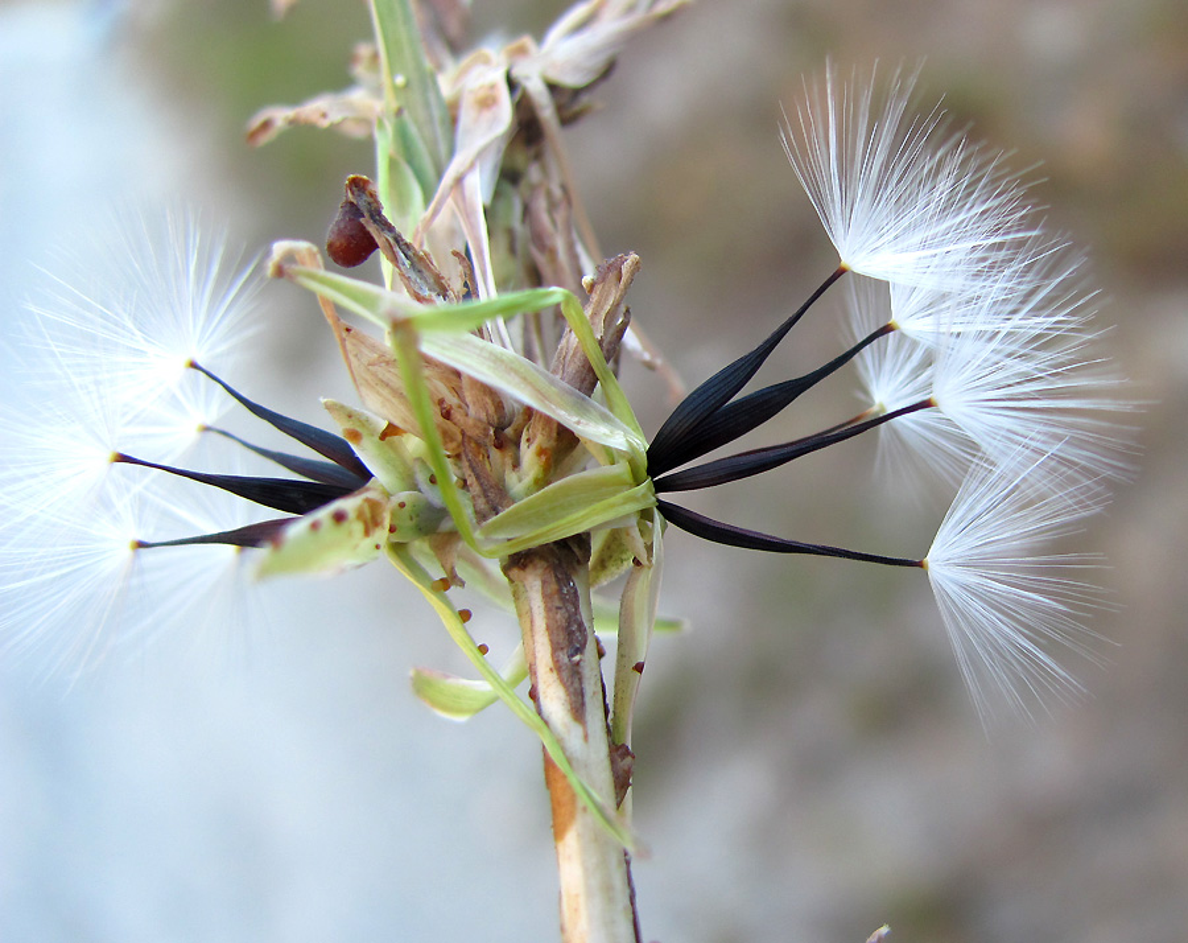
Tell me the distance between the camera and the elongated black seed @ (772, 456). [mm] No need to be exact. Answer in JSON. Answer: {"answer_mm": 43}
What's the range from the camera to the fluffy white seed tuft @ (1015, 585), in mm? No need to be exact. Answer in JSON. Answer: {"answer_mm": 49}
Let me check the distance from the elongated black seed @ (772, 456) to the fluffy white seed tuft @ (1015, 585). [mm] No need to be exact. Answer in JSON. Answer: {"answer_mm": 14}
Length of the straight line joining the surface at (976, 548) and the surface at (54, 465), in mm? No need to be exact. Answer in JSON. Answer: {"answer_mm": 40}
